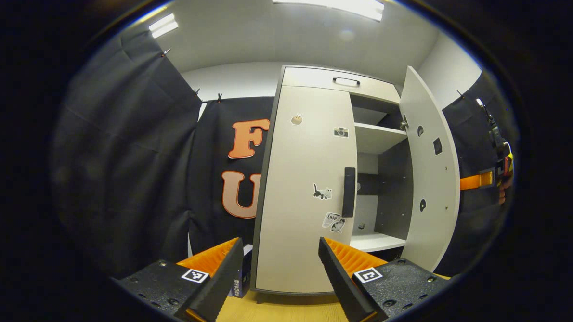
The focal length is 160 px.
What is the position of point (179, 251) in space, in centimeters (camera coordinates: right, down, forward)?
(-68.0, 65.3, 64.4)

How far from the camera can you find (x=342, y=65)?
191.5 centimetres

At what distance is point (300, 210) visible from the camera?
38.9 centimetres

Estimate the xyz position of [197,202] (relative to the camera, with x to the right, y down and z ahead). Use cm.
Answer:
(-59.4, 31.7, 87.5)

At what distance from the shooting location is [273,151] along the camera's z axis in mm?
433

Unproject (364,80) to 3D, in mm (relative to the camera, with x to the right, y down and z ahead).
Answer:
(326, -383, 500)

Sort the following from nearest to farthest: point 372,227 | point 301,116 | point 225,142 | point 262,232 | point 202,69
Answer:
point 262,232, point 301,116, point 372,227, point 225,142, point 202,69

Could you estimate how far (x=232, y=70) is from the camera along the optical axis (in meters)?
1.942

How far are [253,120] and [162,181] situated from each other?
78.5 cm

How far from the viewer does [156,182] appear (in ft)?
1.968

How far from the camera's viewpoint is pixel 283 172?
41.7 centimetres

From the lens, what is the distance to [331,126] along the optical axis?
0.449 metres

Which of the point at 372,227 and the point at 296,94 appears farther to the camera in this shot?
the point at 372,227

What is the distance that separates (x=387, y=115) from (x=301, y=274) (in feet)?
2.627

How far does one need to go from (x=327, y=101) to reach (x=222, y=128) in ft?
2.808

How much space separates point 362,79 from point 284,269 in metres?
0.830

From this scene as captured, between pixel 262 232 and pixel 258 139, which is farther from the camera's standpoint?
pixel 258 139

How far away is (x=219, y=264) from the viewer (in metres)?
0.082

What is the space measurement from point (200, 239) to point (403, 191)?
1.218 metres

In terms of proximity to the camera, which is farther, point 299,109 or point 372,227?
point 372,227

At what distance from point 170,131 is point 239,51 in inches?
79.18

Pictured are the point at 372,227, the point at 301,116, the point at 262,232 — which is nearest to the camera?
the point at 262,232

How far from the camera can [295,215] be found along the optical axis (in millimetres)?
386
